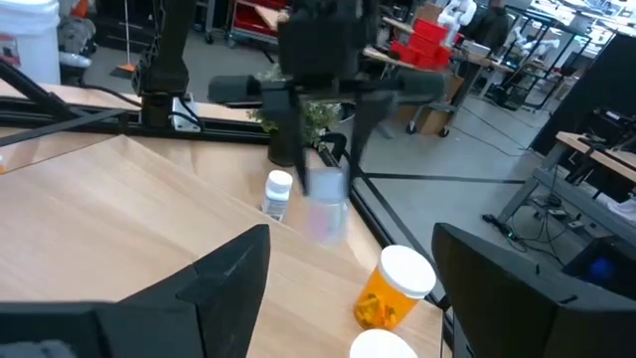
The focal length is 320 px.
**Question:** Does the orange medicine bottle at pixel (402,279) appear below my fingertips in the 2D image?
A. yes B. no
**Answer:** A

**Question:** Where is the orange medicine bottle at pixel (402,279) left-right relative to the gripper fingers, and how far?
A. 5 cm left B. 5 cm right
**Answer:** B

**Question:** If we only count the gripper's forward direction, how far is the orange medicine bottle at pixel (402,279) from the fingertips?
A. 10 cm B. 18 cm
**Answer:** A

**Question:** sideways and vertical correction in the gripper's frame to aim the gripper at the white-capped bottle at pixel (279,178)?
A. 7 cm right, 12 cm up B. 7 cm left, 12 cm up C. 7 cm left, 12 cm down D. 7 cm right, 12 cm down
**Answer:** C

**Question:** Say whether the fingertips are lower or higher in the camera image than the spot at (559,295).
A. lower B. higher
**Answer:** B

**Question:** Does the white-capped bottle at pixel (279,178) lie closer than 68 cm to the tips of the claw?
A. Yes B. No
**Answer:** A

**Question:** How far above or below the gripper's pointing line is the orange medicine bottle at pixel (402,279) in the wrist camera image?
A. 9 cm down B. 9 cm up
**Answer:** A

